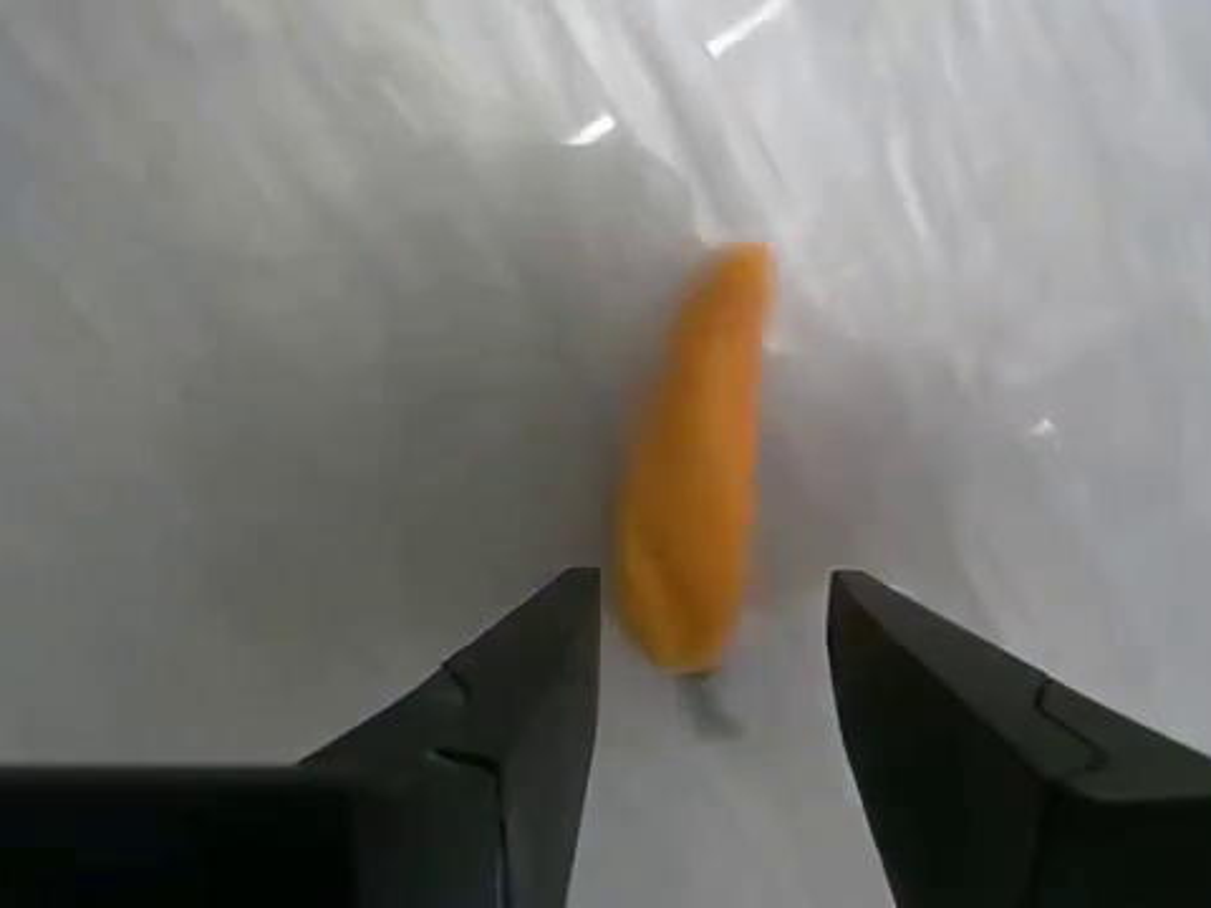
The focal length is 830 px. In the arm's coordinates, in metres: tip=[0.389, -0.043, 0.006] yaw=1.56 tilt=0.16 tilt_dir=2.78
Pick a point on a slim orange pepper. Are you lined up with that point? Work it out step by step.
Slim orange pepper: at (692, 480)
Where the gripper would land: (723, 598)
Offset right in the picture ≈ -0.004 m
Offset up in the picture ≈ 0.016 m
Picture right, in the arm's axes = (cos(yaw), sin(yaw)) = (cos(1.56), sin(1.56)) = (0.011, 1.000)
Picture up, in the arm's axes = (-sin(yaw), cos(yaw)) = (-1.000, 0.011)
Move = offset right × picture right + offset up × picture up = -0.004 × (0.011, 1.000) + 0.016 × (-1.000, 0.011) = (-0.016, -0.004) m
New position = tip + move = (0.389, -0.043) + (-0.016, -0.004) = (0.373, -0.047) m
Distance to move = √((-0.016)² + (-0.004)²) = 0.016 m
Lined up (within 0.02 m)? 0.016 < 0.02, so yes
